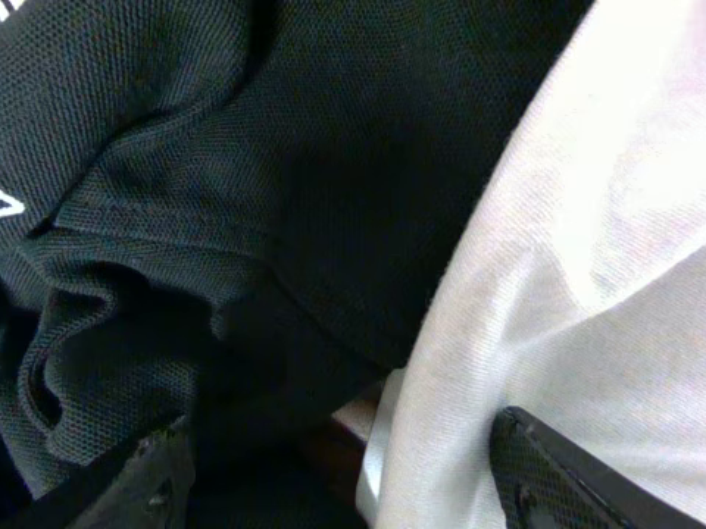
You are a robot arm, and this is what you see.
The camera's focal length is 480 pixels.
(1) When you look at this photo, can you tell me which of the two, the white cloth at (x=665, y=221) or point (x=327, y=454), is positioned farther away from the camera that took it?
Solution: Point (x=327, y=454) sits farther back.
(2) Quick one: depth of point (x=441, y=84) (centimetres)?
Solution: I'd say 8.1 centimetres.
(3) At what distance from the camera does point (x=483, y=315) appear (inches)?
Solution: Maybe 3.1 inches.
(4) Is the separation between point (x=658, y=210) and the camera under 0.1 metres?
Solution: yes
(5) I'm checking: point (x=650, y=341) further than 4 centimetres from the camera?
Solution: yes
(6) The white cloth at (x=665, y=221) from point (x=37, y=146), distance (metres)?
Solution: They're about 0.106 metres apart.
